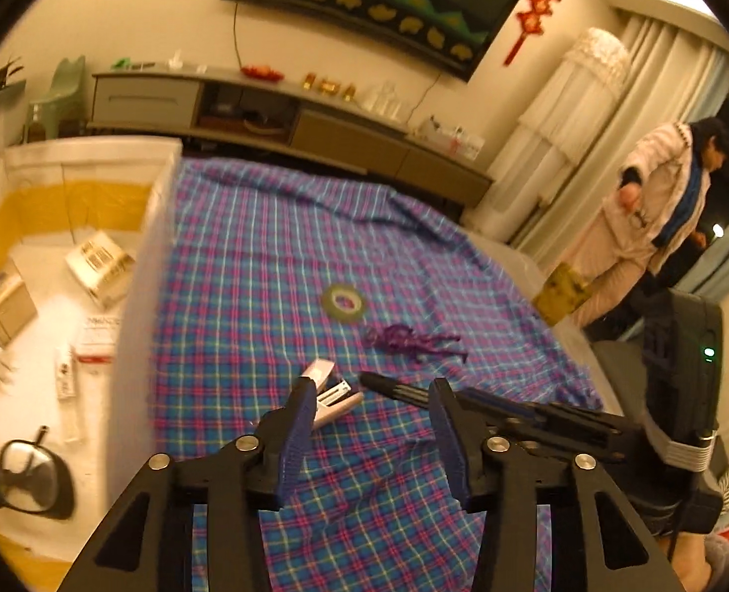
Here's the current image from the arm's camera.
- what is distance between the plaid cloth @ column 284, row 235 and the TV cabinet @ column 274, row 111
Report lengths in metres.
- 1.442 metres
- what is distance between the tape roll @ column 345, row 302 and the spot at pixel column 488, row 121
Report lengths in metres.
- 1.971 metres
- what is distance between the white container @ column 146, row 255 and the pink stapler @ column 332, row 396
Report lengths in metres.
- 0.161 metres
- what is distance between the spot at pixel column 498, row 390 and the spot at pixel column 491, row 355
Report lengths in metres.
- 0.070 metres
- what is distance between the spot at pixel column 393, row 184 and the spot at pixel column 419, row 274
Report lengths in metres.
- 1.338 metres
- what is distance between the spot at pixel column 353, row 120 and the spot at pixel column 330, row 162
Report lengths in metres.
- 0.240 metres
